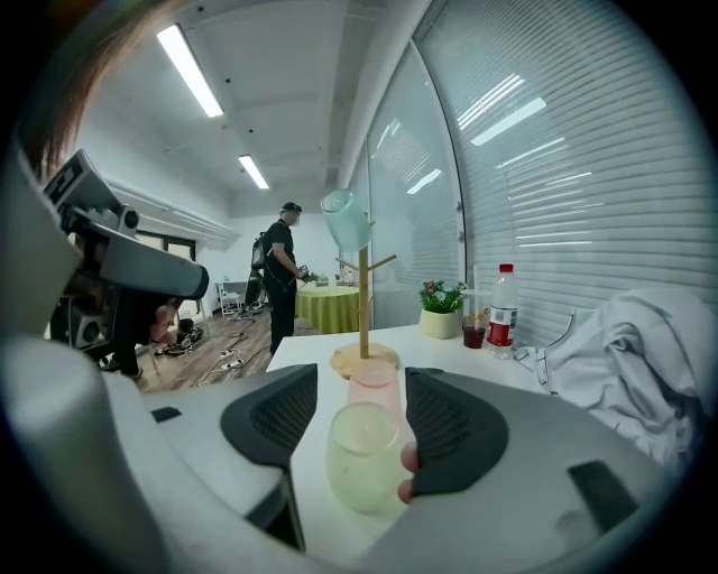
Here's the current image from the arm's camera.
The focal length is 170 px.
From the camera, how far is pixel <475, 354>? 14.5 inches
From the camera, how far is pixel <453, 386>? 2.6 inches
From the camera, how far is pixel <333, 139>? 101.7 inches
